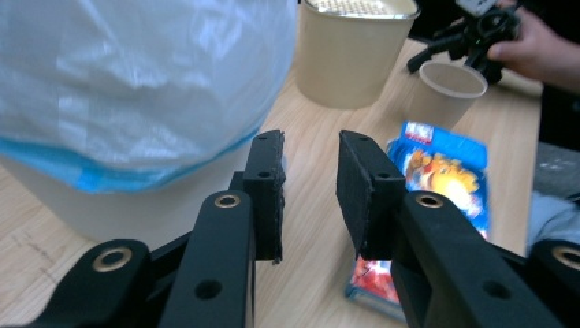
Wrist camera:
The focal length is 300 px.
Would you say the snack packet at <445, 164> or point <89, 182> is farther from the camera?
Of the snack packet at <445, 164> and point <89, 182>, the more distant from the viewpoint is the snack packet at <445, 164>.
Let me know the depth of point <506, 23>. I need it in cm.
From the lens, point <506, 23> is about 39.4 centimeters away.
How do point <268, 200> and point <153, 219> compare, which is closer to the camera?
The nearer to the camera, of point <268, 200> and point <153, 219>, is point <268, 200>.
